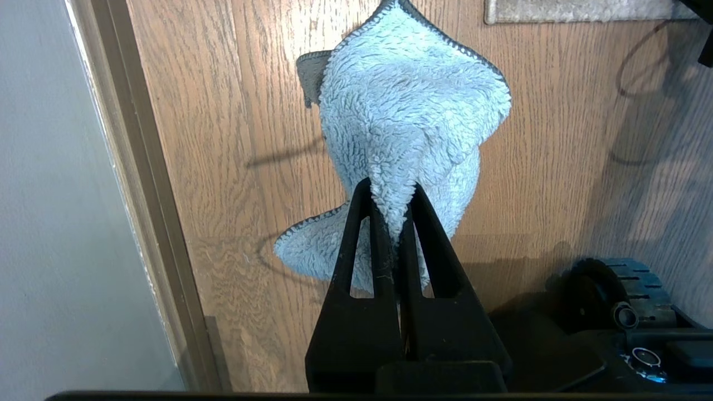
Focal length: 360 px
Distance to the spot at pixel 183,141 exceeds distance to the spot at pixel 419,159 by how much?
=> 34.3 centimeters.
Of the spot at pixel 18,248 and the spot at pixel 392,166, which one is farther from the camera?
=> The spot at pixel 18,248.
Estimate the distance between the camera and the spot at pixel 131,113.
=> 40.5 centimeters.
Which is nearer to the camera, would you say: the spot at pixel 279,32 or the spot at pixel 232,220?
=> The spot at pixel 279,32.
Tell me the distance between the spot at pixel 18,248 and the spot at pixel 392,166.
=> 32.9 centimeters.
